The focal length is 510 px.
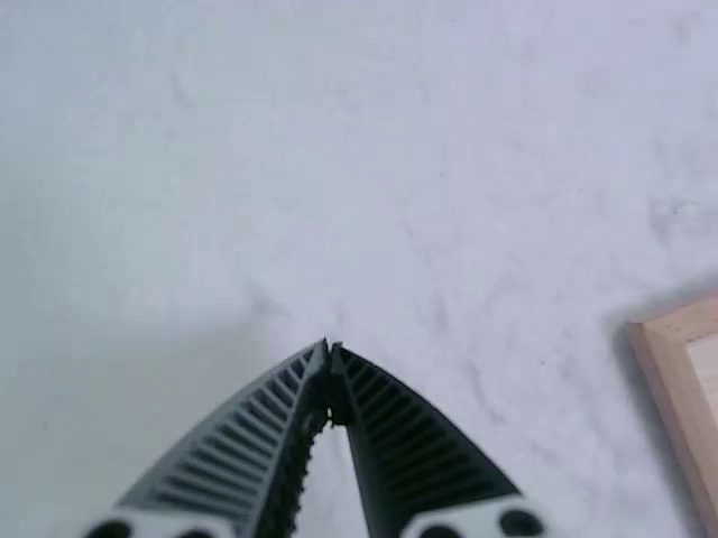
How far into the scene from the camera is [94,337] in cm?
15.0

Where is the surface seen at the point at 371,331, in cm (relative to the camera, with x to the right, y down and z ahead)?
(0.4, 1.8, 14.9)

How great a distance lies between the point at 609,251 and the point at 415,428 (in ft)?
0.29

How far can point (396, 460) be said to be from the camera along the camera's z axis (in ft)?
0.30

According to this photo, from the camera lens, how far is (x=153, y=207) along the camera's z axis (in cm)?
15.1

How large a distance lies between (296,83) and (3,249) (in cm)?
10.0

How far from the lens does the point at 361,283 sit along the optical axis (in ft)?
0.49

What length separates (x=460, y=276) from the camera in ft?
0.49

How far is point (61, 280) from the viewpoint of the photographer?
0.15 m

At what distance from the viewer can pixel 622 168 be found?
14.9 cm

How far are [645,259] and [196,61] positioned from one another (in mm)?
145

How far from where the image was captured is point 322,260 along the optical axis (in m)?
0.15

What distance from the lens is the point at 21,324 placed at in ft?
0.49

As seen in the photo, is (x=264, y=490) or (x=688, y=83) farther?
(x=688, y=83)

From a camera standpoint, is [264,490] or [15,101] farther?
[15,101]

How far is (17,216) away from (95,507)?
0.09m

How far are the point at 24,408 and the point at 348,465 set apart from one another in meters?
0.10

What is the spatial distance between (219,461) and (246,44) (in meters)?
0.12

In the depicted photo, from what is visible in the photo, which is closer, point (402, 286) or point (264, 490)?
point (264, 490)

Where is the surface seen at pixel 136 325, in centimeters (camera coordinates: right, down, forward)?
(-6.5, 1.6, 14.9)

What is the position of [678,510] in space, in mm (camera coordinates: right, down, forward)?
(93, 70, 147)
